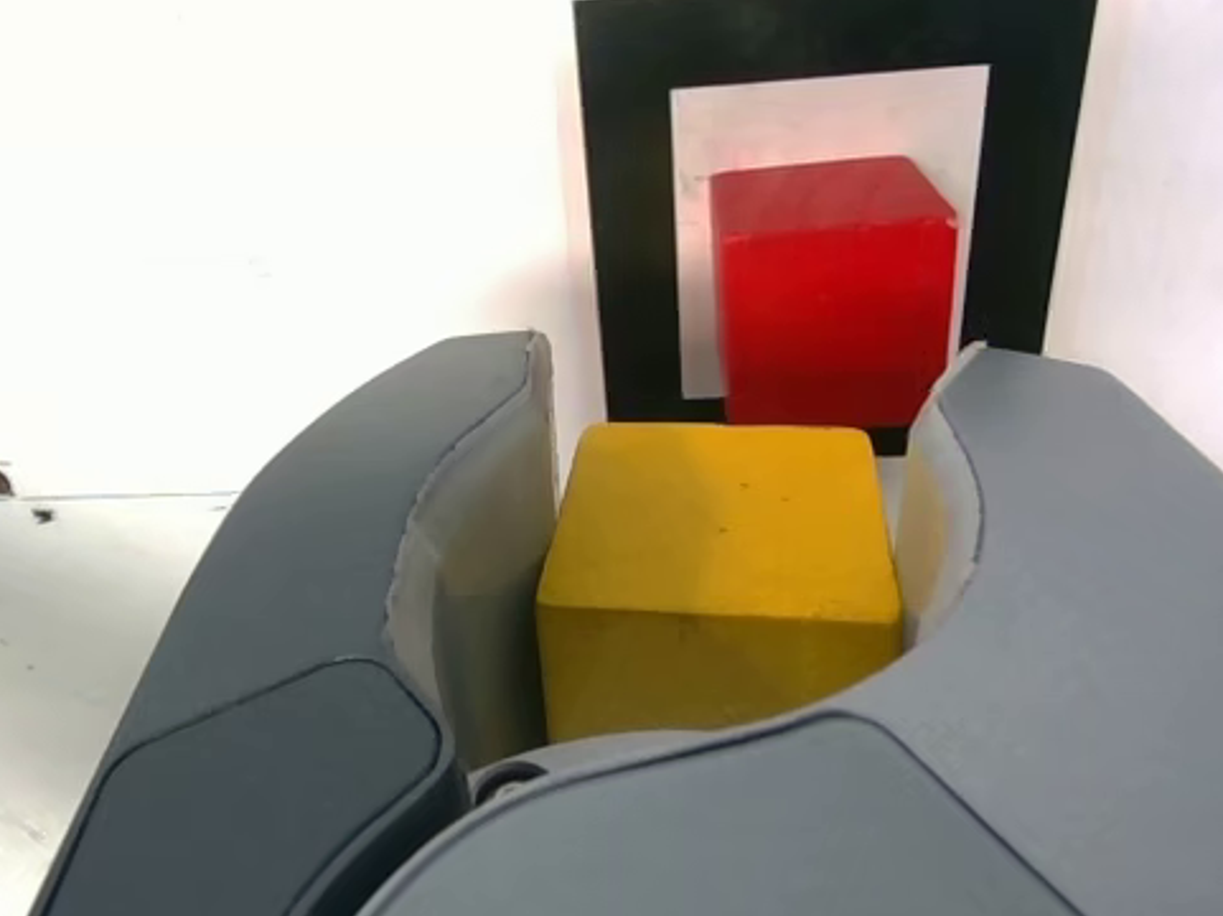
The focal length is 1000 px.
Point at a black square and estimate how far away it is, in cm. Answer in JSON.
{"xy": [626, 207], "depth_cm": 21.1}
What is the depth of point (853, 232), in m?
0.168
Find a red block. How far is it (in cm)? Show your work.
Pixel: (840, 298)
Opposite edges: (718, 304), (957, 289)
Apparent size = √((957 - 718)² + (304 - 289)²) = 239 px
Physical size ≈ 4.0 cm
Distance from the camera = focal length × physical size / apparent size = 1000 × 4.0 / 239 = 16.7 cm
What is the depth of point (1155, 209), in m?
0.201
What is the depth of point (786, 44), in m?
0.192
